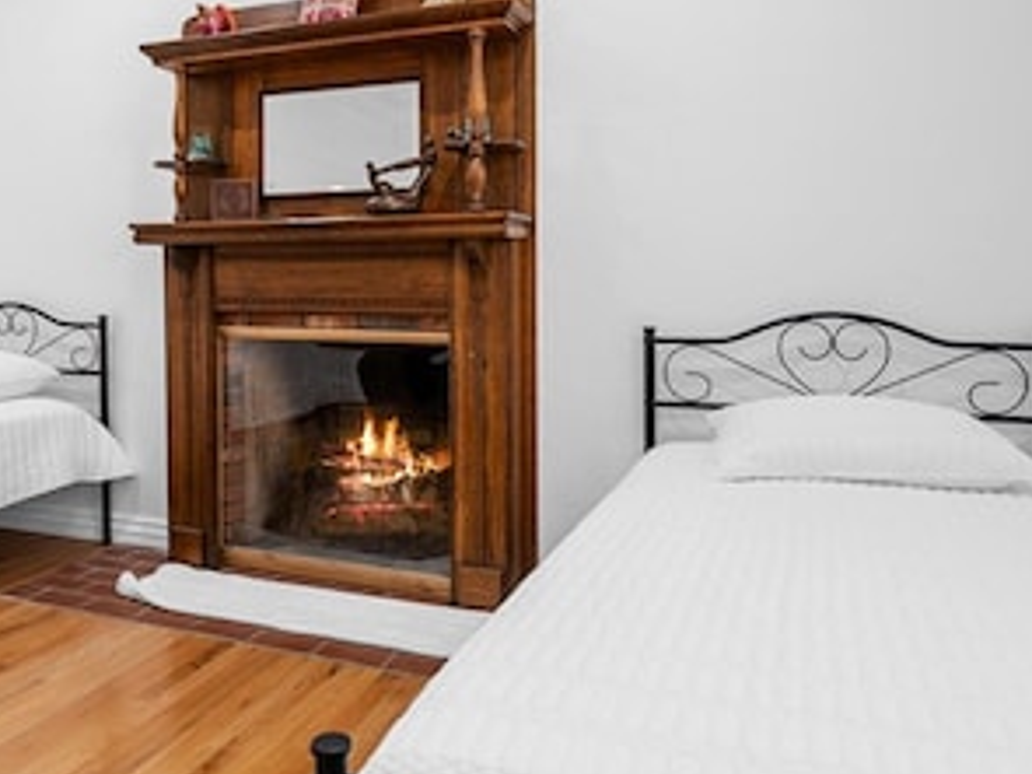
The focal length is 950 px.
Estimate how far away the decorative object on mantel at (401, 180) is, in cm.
305.3
